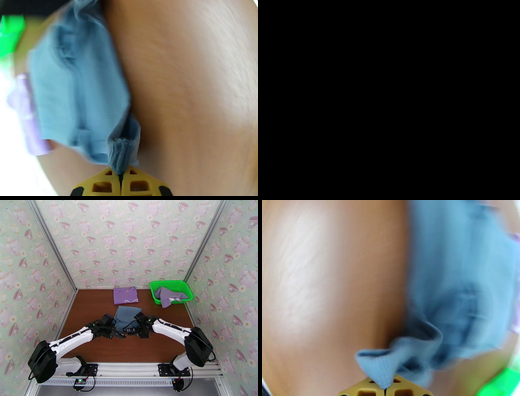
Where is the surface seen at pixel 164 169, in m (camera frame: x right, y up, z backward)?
(0.057, -0.093, -0.164)

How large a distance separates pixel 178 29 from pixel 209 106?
0.292ft

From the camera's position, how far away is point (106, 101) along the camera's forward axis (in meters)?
0.18

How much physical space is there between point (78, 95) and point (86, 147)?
0.08 m

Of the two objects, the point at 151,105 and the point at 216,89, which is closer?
the point at 216,89

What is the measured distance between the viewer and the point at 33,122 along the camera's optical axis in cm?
28.9

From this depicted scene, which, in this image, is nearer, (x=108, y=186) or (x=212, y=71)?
(x=108, y=186)

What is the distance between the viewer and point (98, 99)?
0.18 m

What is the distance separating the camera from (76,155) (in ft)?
0.84

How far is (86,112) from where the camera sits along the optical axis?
19.8 centimetres

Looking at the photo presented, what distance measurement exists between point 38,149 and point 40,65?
0.22m

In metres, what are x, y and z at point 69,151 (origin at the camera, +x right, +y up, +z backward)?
(-0.117, -0.107, -0.267)

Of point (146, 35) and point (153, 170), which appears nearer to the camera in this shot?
point (146, 35)

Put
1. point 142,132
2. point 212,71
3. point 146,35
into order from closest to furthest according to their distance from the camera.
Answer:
1. point 212,71
2. point 146,35
3. point 142,132

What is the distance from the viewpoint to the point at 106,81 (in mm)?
171

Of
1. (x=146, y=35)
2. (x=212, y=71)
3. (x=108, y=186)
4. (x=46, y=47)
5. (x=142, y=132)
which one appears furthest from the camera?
(x=46, y=47)

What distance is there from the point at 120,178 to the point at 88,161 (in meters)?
0.20

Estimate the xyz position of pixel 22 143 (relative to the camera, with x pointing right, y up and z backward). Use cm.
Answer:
(-41.5, -16.9, -41.5)

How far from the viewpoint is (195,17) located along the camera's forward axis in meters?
0.11

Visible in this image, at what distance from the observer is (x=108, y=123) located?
7.06 inches

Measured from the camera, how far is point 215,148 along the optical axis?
12.4cm

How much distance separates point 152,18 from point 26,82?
0.35 meters

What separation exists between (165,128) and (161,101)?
0.109ft
